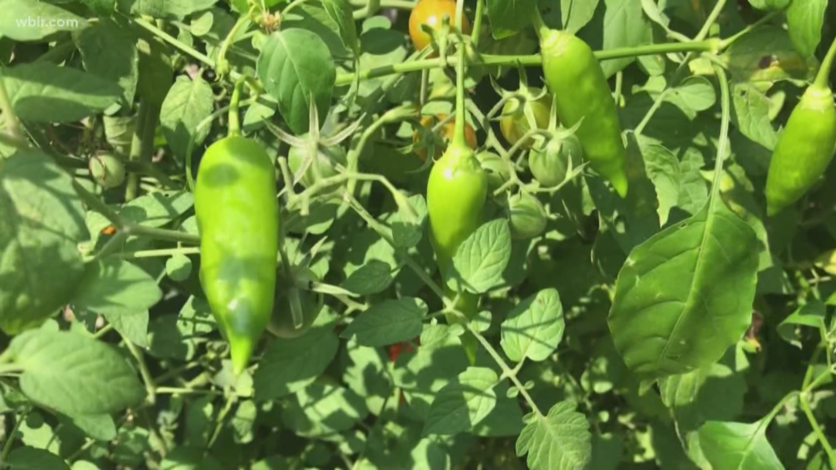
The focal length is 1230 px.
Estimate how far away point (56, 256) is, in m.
0.36
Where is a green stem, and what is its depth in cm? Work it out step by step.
Pixel: (533, 59)
Edges: (338, 76), (720, 42)
Apparent size = √((720 - 338)² + (76 - 42)²) = 384 px
Physical size ≈ 14.6 cm
Distance = focal length × physical size / apparent size = 1230 × 14.6 / 384 = 46.8 cm
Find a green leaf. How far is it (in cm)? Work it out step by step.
Pixel: (686, 294)
Edges: (633, 370), (738, 217)
Apparent size = √((738 - 633)² + (370 - 217)²) = 186 px
Physical size ≈ 7.1 cm
Distance = focal length × physical size / apparent size = 1230 × 7.1 / 186 = 47.0 cm
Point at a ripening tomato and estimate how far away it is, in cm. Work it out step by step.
Pixel: (444, 134)
Edges: (412, 137), (475, 130)
Apparent size = √((475 - 412)² + (137 - 130)²) = 63 px
Physical size ≈ 2.7 cm
Distance = focal length × physical size / apparent size = 1230 × 2.7 / 63 = 52.7 cm
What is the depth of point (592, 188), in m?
0.51
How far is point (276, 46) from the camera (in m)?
0.42
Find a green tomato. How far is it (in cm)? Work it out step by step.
Pixel: (322, 160)
Edges: (288, 166), (346, 160)
Apparent size = √((346 - 288)² + (166 - 160)²) = 58 px
Physical size ≈ 2.1 cm
Distance = focal length × physical size / apparent size = 1230 × 2.1 / 58 = 44.5 cm
